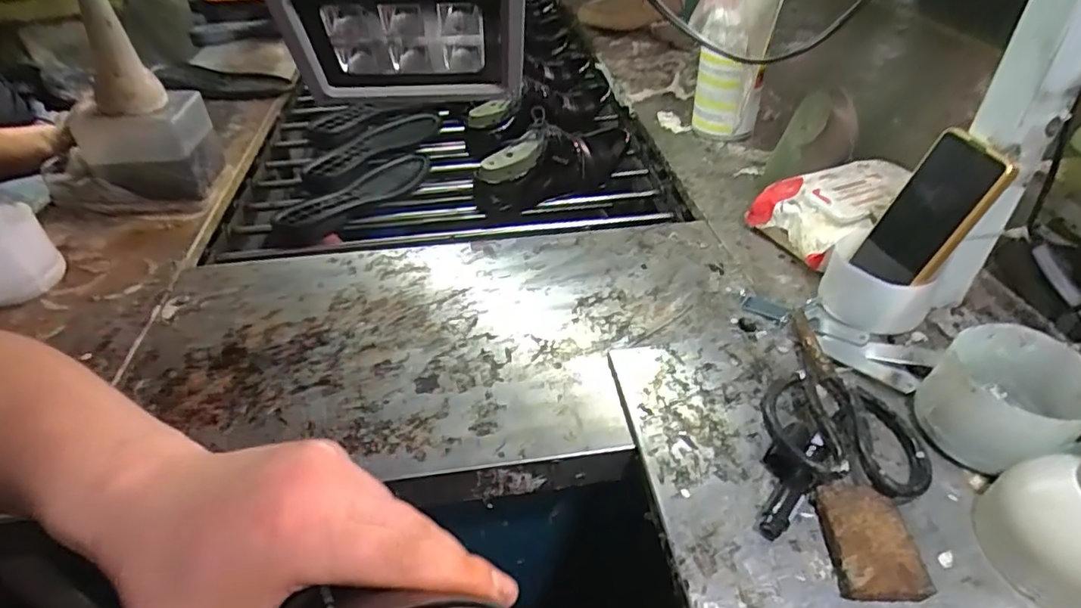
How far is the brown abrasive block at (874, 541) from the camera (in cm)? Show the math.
Edge pixels: (852, 483), (889, 602)
True size: about 7.8 cm
Size in the image = sqrt((889 - 852)^2 + (602 - 483)^2) = 125 px
Focal length: about 590 px
Depth = focal length * true size / size in the image = 590 * 7.8 / 125 = 36.8 cm
